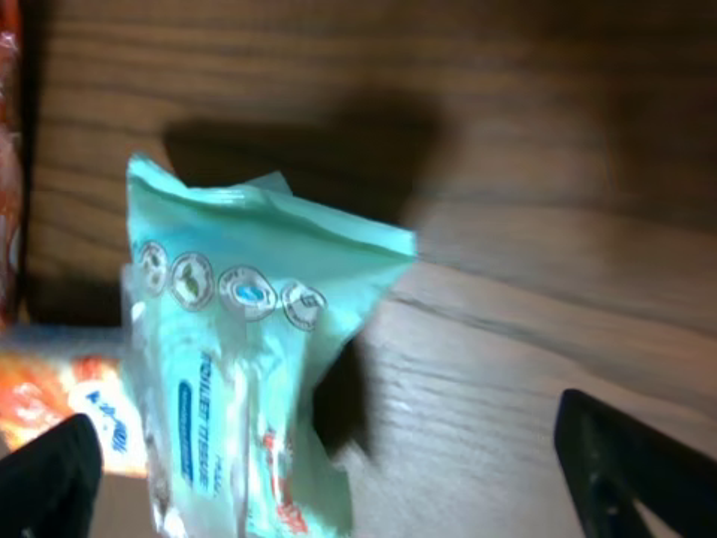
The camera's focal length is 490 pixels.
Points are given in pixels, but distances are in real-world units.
Operator: Tell me the distance between point (620, 220) and point (592, 221).
Robot: 6 millimeters
Operator: Need depth of point (684, 168) from the camera.
Robot: 115 millimeters
Operator: Tell me which of point (311, 29) and point (475, 441) sits nearer to the lens.
Robot: Point (311, 29)
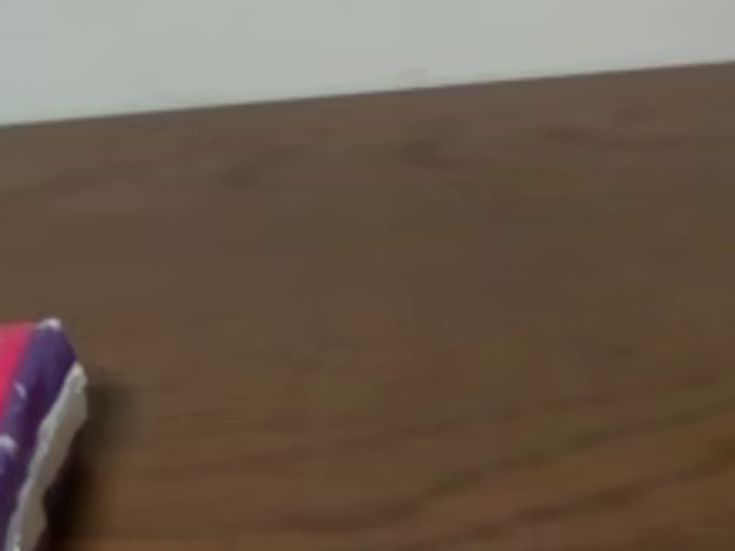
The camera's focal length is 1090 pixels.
Operator: Tell me the distance between point (303, 341) and point (48, 75).
Robot: 270 millimeters
Operator: Need depth of point (48, 75) from the camera.
Robot: 591 millimeters
Operator: Tell me which of point (709, 327) and point (256, 468) sits nearer to the lens.
Robot: Point (256, 468)
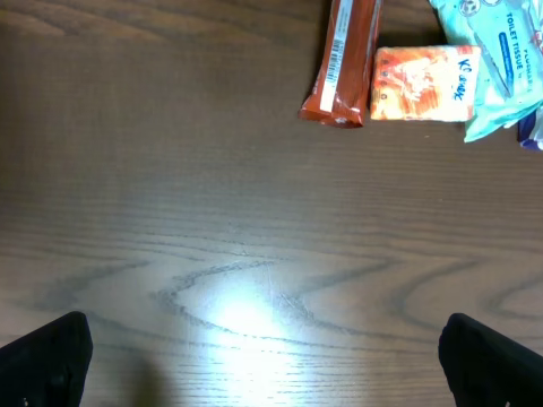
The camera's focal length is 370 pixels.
Operator: Tell me the distance between point (493, 180) and point (482, 207).
Robot: 26 millimeters
Operator: Need depth of point (476, 95) from the camera.
Robot: 281 millimeters
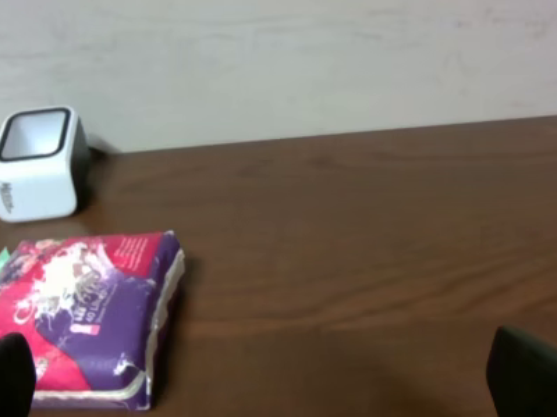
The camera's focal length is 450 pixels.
Operator: Tell me the distance between point (425, 205) and point (539, 255).
Robot: 109 millimeters
Operator: Need depth of point (425, 205) from the camera.
Robot: 451 millimeters
